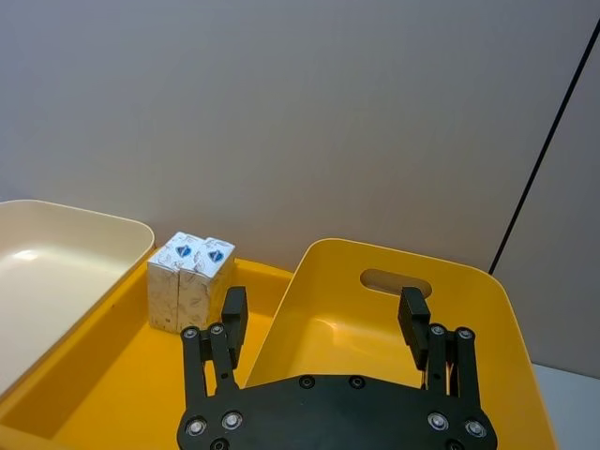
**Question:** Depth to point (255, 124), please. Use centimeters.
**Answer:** Approximately 37.1 centimeters

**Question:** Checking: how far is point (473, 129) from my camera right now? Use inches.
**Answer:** Approximately 12.7 inches

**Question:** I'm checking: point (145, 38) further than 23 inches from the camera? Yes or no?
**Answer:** No

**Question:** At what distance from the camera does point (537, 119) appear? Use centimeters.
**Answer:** Approximately 30.6 centimeters

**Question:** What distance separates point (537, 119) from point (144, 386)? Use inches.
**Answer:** Approximately 17.2 inches

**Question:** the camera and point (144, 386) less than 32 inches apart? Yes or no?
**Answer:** Yes

